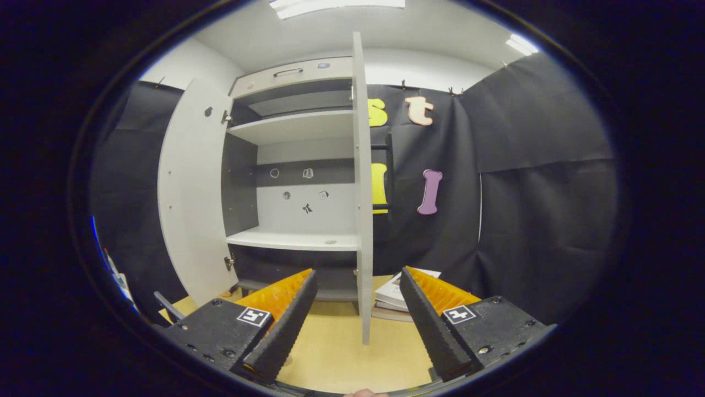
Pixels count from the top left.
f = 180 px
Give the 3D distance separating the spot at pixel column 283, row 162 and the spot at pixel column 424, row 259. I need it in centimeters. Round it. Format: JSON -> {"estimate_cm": 101}
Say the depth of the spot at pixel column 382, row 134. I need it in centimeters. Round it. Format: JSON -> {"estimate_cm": 95}
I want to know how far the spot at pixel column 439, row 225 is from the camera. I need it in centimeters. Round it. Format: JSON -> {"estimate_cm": 97}
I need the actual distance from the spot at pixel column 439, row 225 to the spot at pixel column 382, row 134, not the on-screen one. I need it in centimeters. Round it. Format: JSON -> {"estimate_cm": 70}
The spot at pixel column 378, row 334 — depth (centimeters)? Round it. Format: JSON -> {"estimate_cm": 47}
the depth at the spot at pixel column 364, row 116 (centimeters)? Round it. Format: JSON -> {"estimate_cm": 21}
